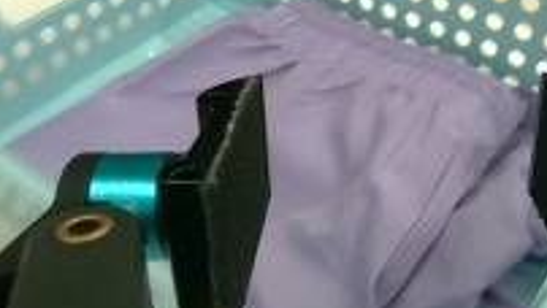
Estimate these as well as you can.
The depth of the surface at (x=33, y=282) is 6.5 centimetres.
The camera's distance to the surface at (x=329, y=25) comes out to 32.1 centimetres.
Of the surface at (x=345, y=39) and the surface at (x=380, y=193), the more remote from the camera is the surface at (x=345, y=39).
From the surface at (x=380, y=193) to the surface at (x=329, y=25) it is 11.9 centimetres.
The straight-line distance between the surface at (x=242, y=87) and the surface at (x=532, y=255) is 17.8 centimetres.
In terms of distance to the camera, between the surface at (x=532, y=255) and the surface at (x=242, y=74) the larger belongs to the surface at (x=242, y=74).
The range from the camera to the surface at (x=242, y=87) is 10.3 centimetres.
